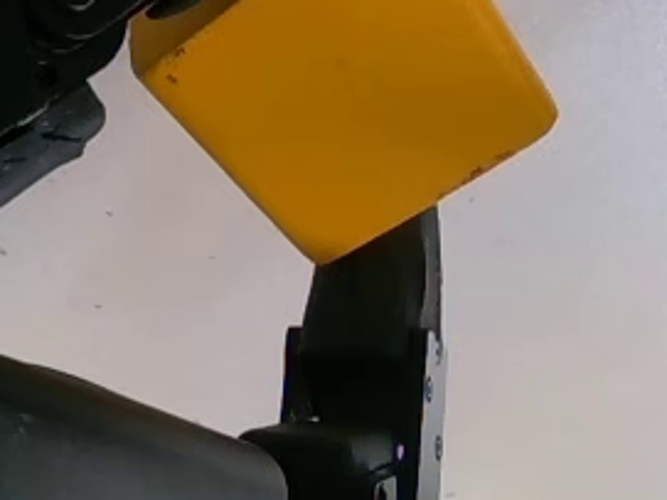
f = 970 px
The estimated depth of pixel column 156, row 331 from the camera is 30.2 cm.
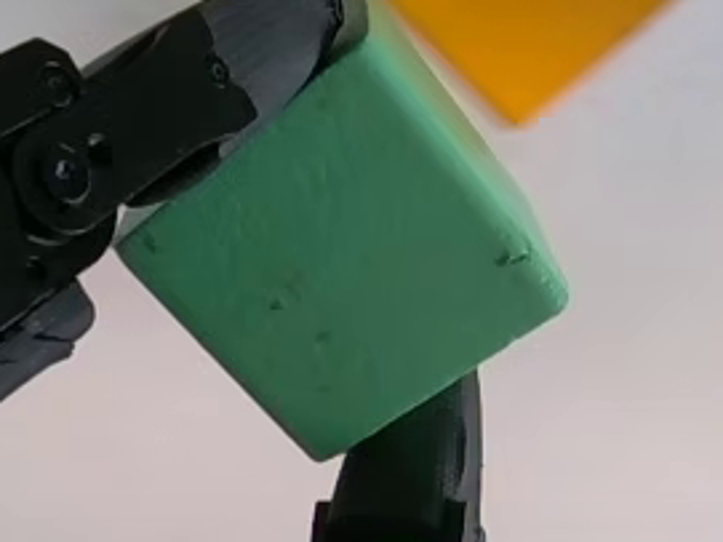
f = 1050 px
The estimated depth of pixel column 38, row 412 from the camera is 38.6 cm.
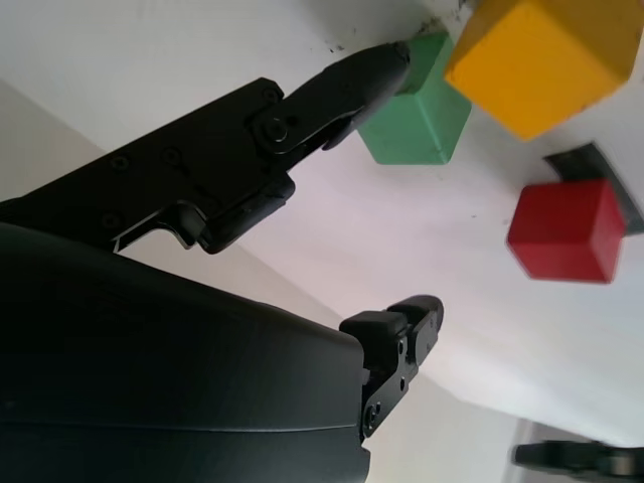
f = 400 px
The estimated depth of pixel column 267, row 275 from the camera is 73.5 cm.
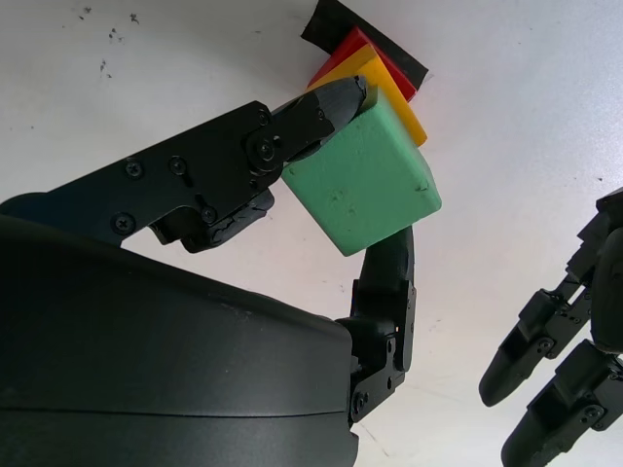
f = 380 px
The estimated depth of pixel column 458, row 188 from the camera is 31.0 cm.
